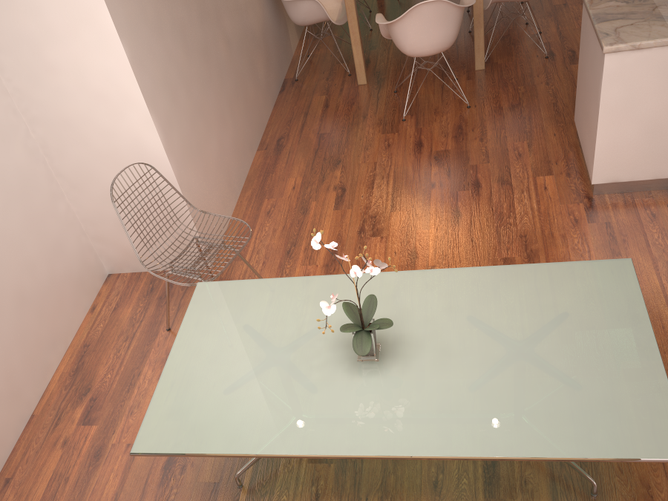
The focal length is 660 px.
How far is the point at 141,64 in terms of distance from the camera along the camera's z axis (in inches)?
132

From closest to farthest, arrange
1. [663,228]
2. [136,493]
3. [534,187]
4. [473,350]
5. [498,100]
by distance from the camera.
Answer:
[473,350] < [136,493] < [663,228] < [534,187] < [498,100]

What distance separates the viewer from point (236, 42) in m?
4.80

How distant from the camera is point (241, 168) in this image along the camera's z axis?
4.71 metres

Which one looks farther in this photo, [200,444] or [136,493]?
[136,493]

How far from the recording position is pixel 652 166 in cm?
373

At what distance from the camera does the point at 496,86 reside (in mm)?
5152

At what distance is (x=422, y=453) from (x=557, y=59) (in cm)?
410

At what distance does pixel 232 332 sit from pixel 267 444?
62 centimetres

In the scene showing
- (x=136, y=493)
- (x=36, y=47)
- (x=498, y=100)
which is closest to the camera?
(x=136, y=493)

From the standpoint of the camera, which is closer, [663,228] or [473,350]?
[473,350]

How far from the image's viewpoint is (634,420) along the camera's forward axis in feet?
6.81

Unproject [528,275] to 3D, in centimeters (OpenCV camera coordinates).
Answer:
(79, 10, 268)

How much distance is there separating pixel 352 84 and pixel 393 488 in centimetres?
383

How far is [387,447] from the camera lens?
215 cm

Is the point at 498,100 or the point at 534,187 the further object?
the point at 498,100

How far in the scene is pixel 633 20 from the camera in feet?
11.5

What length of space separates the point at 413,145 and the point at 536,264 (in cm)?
216

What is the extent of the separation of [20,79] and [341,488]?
101 inches

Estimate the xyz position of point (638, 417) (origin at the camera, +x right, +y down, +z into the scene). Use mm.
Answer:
(974, 534, 2081)

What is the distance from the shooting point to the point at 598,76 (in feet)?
11.7

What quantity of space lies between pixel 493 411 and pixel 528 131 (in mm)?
2843

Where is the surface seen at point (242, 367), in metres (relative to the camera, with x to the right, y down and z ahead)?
(-0.36, 0.46, 2.56)
